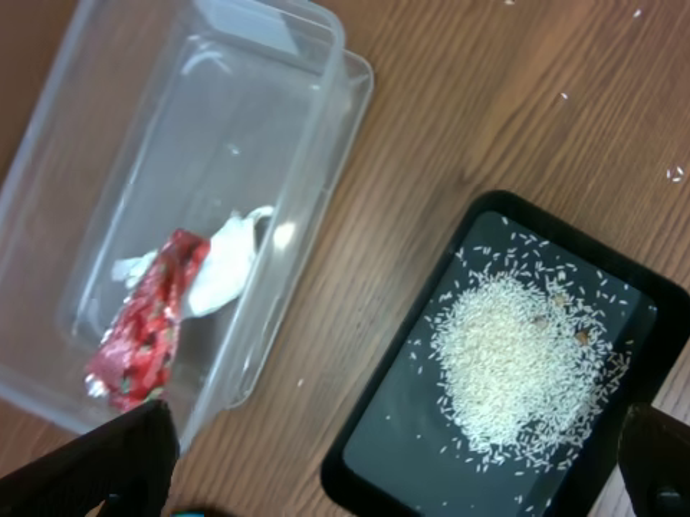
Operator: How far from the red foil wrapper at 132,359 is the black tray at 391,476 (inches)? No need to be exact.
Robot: I'd say 9 in.
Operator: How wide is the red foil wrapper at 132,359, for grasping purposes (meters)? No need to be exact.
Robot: Somewhere near 0.04 m.
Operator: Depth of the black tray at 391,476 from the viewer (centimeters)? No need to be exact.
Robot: Close to 38 cm.
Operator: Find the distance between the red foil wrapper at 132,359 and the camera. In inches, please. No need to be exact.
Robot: The depth is 13 in.
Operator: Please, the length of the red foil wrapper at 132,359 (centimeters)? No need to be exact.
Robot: Looks like 13 cm.
